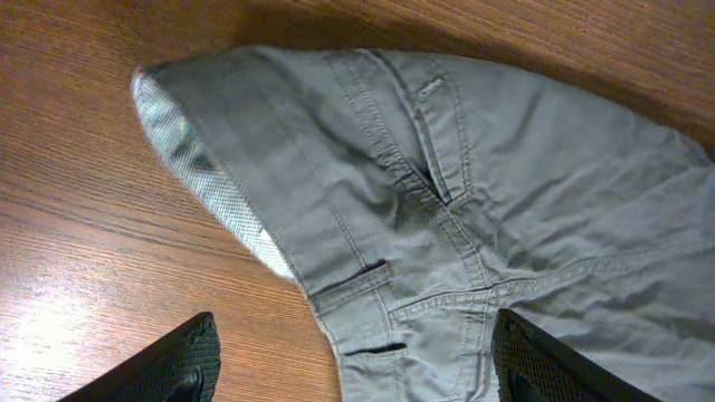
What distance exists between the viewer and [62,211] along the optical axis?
0.738ft

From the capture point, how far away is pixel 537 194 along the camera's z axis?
0.237 meters

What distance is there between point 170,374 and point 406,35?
0.681ft

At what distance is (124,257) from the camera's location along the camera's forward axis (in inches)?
9.31

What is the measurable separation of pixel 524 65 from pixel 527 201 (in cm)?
8.7

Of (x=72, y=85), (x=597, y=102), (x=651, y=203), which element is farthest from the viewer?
(x=651, y=203)

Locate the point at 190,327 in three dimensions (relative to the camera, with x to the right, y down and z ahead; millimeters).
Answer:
(-38, 29, 82)

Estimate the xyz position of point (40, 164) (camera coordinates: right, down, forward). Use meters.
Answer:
(-0.192, -0.023, 0.217)

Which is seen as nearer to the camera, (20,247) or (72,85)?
(72,85)

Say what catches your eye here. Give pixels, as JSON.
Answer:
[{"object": "waistband", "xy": [209, 112]}]

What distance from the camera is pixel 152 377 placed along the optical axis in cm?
6.6

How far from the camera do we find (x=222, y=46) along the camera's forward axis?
0.209 m

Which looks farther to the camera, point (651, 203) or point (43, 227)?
point (651, 203)

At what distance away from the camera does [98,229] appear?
0.755 feet

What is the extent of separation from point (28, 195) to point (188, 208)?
0.095m

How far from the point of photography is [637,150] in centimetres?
23.9

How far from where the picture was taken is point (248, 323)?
257 millimetres

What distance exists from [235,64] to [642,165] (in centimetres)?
26.4
